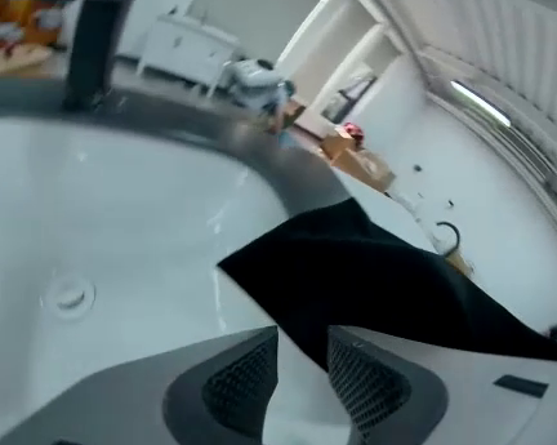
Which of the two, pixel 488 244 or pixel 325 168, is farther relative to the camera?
pixel 488 244

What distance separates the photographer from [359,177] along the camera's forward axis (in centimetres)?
244.8

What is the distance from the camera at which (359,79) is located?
10.859ft

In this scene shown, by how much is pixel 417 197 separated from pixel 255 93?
391.0 cm

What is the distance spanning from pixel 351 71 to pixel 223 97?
7.887 ft

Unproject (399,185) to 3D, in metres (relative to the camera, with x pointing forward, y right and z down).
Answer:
(4.112, 2.883, -0.949)

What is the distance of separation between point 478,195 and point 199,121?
4.731 metres

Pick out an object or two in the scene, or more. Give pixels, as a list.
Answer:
- basin (38, 232)

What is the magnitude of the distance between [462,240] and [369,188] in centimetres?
340.6

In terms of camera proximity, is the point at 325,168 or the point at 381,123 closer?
the point at 325,168

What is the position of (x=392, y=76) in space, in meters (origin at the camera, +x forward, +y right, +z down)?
(3.099, 2.252, -3.107)

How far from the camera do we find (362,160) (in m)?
2.524

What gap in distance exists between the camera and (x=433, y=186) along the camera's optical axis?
344.6 centimetres

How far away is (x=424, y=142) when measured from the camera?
364.1cm

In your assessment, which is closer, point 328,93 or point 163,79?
point 163,79

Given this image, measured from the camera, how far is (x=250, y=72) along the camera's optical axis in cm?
154.1

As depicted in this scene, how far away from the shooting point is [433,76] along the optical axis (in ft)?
9.285

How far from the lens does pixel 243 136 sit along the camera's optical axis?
0.281 meters
